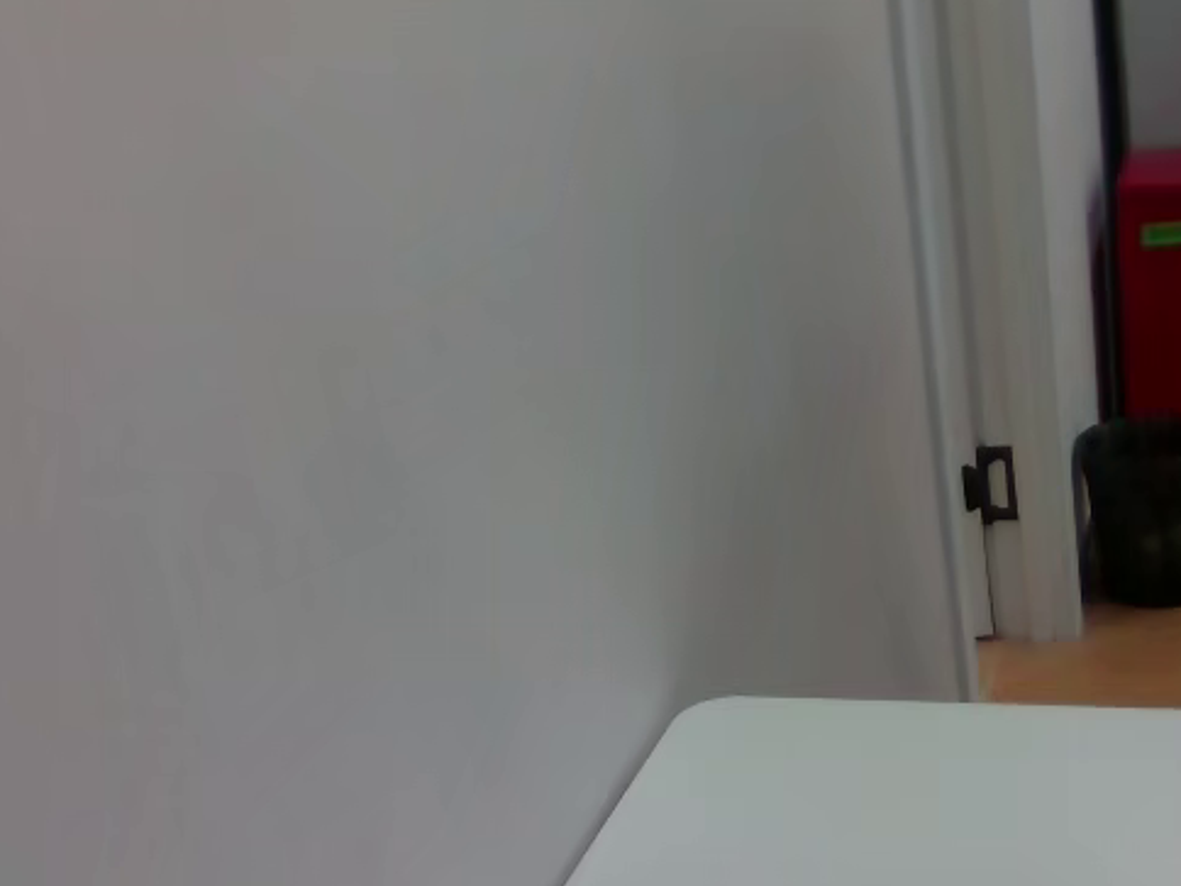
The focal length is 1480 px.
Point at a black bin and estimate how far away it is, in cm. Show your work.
Position in the image: (1157, 513)
Opposite edges: (1156, 418), (1156, 606)
Size in the image = 606 - 418 = 188 px
True size ≈ 31.1 cm
Distance from the camera = focal length * true size / size in the image = 1480 * 31.1 / 188 = 244.8 cm
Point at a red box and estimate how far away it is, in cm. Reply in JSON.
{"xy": [1177, 267], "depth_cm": 265.4}
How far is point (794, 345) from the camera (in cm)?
102.6
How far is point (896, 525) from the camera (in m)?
1.299
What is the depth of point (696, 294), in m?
0.850
